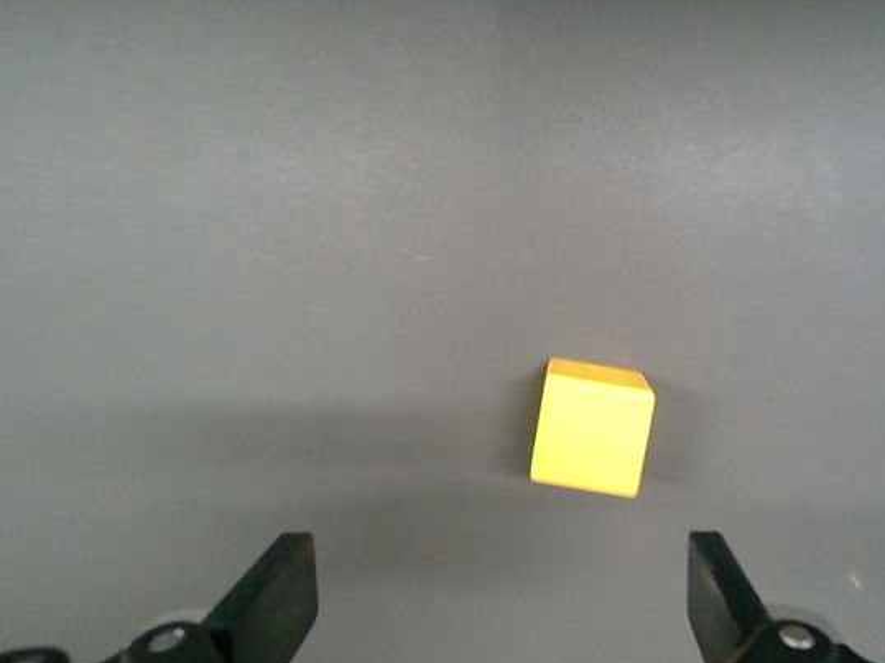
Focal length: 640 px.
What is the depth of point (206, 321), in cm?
33.7
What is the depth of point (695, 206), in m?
0.324
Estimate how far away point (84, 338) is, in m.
0.340
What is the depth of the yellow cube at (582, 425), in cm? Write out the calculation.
Real size: about 5.0 cm
Edge pixels: (536, 418), (649, 437)
Size in the image = sqrt((649 - 536)^2 + (437 - 418)^2) = 115 px
Depth = focal length * real size / size in the image = 640 * 5.0 / 115 = 27.8 cm
